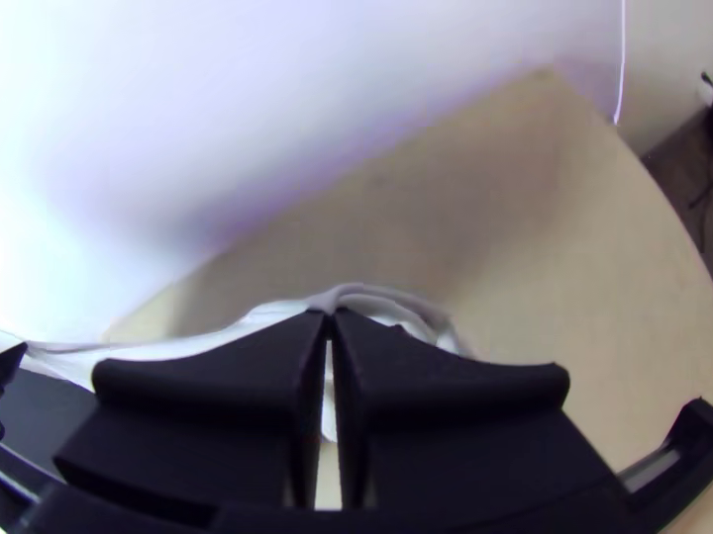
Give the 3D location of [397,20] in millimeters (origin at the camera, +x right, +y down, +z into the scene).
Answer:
(56, -296, 331)

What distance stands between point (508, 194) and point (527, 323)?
15.0 centimetres

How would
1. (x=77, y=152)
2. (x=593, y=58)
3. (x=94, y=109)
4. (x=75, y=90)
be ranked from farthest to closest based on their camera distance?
(x=593, y=58) > (x=77, y=152) > (x=94, y=109) > (x=75, y=90)

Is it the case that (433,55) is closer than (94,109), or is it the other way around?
(94,109)

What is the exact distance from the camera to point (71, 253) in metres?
0.484

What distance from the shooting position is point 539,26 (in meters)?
0.367

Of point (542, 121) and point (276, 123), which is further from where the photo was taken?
point (276, 123)

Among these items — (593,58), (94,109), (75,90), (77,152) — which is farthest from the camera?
(593,58)

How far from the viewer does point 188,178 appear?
0.449m

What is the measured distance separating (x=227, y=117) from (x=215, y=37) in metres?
0.115

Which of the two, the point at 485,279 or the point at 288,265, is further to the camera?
the point at 288,265

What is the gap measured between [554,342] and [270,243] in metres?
0.430

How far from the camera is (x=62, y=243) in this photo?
45.5 centimetres

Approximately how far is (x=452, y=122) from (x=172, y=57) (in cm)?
37.2

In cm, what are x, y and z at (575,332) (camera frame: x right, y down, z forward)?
(21.8, 7.2, 28.4)

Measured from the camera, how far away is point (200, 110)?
36.2 cm

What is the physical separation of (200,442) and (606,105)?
88.5 centimetres

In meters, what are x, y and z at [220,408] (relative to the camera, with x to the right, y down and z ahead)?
(-0.017, 0.018, 0.038)

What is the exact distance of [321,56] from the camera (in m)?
0.352

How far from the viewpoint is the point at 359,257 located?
0.442 meters

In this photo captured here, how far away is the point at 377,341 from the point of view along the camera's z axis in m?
0.071

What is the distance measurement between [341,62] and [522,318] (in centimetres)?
36.3

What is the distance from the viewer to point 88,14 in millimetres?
195
